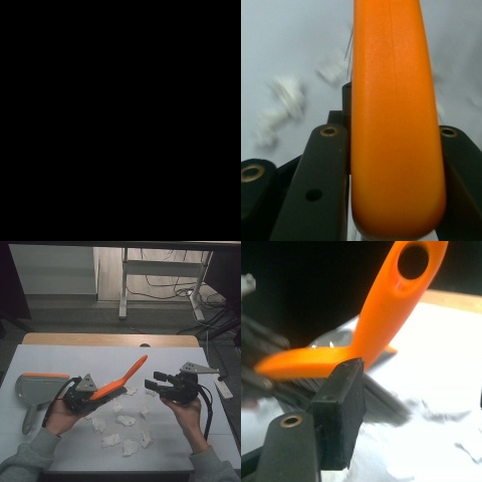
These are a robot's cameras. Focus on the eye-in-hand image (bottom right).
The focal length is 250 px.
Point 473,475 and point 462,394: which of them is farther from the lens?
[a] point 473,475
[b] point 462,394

b

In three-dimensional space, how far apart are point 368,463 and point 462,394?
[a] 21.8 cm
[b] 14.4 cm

b

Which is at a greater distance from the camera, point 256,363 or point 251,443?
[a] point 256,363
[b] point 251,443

b

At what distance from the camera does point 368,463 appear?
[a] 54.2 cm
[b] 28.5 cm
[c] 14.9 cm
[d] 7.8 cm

b

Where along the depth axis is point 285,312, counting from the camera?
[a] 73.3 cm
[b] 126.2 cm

a

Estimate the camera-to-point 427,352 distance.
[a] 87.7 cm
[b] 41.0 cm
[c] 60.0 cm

b

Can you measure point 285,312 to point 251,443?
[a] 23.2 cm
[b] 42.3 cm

b

